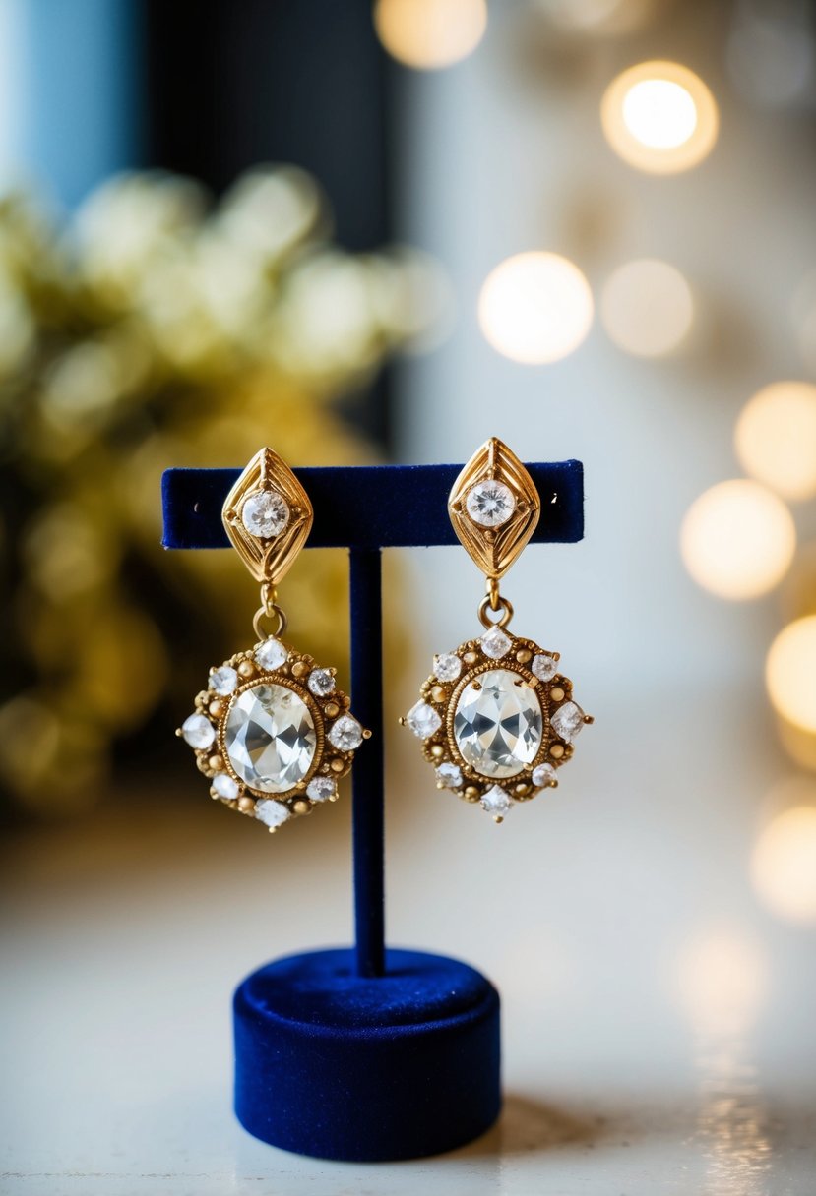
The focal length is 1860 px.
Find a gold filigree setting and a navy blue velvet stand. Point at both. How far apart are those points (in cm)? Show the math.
Gold filigree setting: pixel (317, 709), depth: about 25.3 cm
Navy blue velvet stand: pixel (367, 996), depth: about 25.8 cm
Gap in the image plane: about 4.1 cm
Depth gap = 25.8 - 25.3 = 0.5 cm
Straight-line distance = sqrt(gap in the image plane^2 + depth gap^2) = sqrt(4.1^2 + 0.5^2) = 4.1 cm
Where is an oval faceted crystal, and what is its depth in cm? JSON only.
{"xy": [270, 738], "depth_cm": 25.3}
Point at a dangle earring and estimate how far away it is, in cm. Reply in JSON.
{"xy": [273, 686], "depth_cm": 25.5}
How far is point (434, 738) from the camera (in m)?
0.255
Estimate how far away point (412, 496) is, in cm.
25.7
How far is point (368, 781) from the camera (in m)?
0.264
